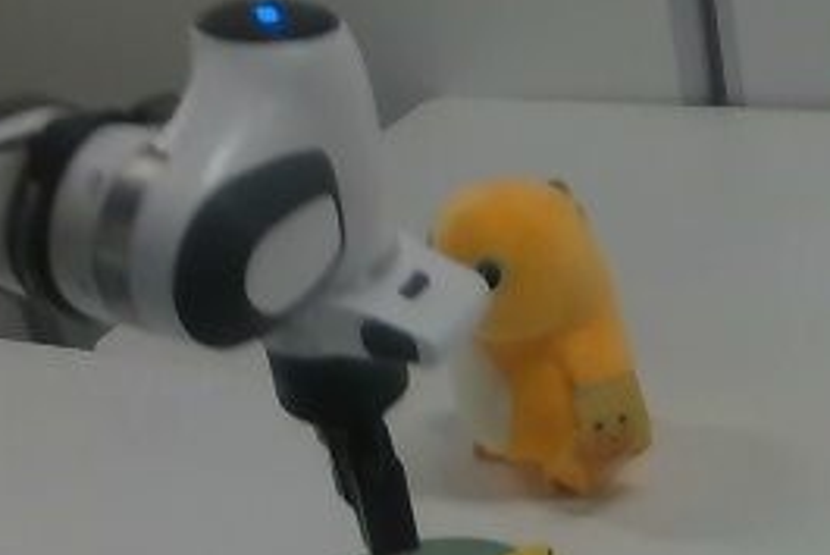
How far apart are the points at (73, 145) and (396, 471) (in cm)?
24.8
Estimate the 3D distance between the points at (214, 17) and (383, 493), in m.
0.27
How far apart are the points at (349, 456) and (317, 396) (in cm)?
4.3
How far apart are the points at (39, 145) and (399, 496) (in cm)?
26.7
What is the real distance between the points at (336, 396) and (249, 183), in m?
0.18
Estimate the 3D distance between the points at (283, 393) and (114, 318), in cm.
15.0
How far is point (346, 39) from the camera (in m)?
0.92
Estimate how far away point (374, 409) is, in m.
1.05
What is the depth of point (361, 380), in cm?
103.1
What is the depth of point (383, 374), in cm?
103.8
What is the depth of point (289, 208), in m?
0.89
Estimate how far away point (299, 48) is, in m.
0.90
